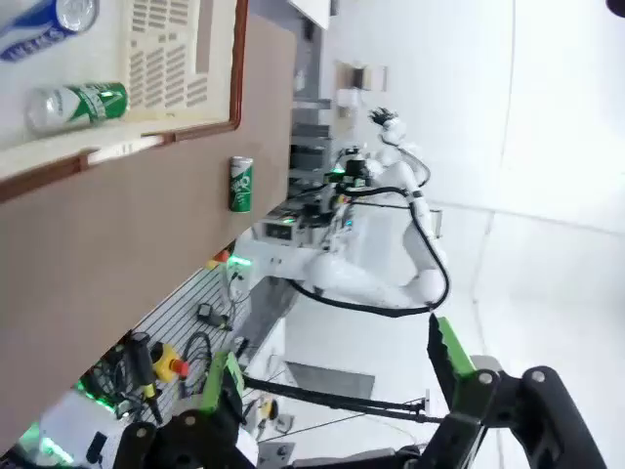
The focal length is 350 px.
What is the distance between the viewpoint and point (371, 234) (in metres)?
3.03

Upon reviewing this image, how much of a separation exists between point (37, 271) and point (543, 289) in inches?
208.99

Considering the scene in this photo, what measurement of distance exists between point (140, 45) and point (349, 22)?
4.25 m

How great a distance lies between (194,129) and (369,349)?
12.753 ft

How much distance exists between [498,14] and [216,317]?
4.36 metres

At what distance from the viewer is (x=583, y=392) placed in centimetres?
272.8

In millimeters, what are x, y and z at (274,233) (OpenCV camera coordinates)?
(-382, -76, 3449)

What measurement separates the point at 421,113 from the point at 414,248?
3.44 metres

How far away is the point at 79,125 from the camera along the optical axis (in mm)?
339

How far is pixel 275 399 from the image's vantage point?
1590 mm

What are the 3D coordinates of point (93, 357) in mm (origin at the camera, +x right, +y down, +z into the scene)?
(-340, 179, 451)

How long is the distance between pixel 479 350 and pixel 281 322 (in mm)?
3018

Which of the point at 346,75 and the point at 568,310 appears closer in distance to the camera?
the point at 346,75

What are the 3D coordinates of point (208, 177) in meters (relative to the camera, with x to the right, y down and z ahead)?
(-0.229, -0.138, 0.737)

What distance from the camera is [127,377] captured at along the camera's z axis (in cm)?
67.0

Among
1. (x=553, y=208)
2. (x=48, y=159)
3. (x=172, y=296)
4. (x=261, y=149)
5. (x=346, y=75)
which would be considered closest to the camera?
(x=48, y=159)

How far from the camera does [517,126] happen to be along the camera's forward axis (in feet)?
11.91

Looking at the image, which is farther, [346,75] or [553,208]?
[553,208]

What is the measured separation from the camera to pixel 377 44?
3.82 meters

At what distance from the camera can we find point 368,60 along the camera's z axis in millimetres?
3944

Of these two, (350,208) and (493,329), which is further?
(493,329)

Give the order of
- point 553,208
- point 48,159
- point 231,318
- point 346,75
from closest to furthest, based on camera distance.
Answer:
point 48,159
point 231,318
point 346,75
point 553,208

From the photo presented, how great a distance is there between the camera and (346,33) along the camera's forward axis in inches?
152.64
